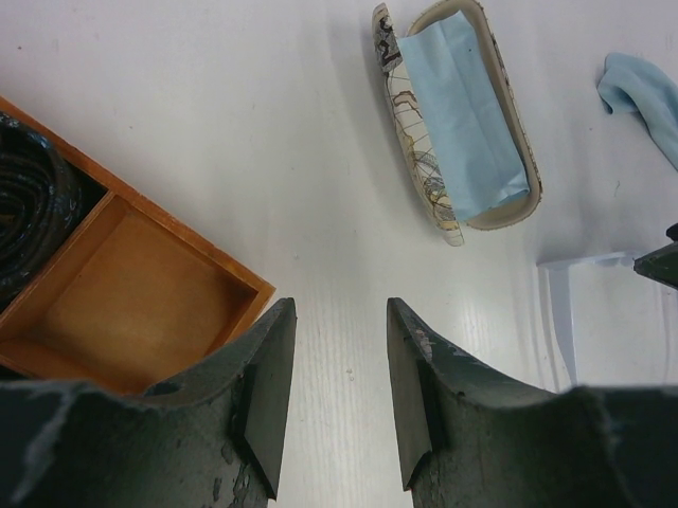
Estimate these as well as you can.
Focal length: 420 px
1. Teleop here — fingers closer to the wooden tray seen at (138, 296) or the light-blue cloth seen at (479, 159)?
The wooden tray
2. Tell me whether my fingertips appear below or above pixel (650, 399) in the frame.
Above
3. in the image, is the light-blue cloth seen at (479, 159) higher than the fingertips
Yes
